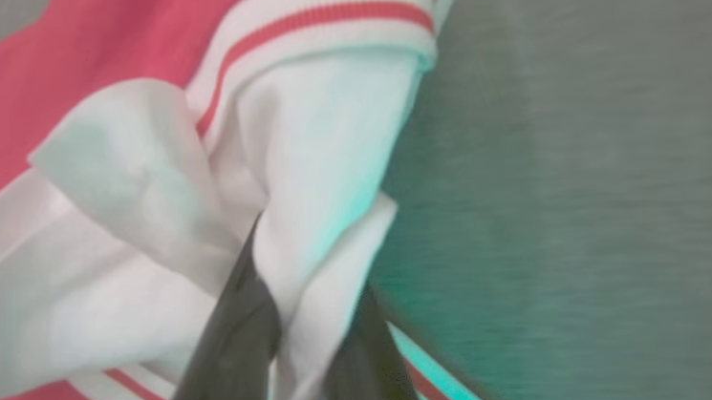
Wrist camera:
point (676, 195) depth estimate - 0.127 metres
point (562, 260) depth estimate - 0.127 metres
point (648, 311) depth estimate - 0.125 metres
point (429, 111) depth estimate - 0.132 metres
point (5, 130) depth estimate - 0.132 metres
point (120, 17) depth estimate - 0.131 metres
